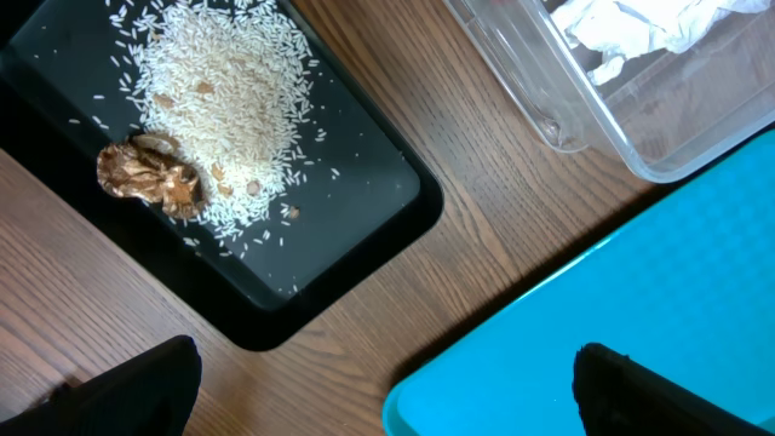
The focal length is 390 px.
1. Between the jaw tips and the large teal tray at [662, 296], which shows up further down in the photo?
The jaw tips.
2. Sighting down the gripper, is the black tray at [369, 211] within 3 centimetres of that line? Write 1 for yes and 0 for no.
0
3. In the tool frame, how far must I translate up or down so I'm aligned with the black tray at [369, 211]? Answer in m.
Down by 0.052 metres.
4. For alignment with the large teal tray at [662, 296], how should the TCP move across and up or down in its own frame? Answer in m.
Right by 0.235 metres, down by 0.134 metres.
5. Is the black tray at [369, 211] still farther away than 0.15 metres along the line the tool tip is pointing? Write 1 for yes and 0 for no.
1
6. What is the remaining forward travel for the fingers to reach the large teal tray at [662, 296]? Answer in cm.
Approximately 20.1 centimetres.
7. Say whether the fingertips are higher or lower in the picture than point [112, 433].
Higher.
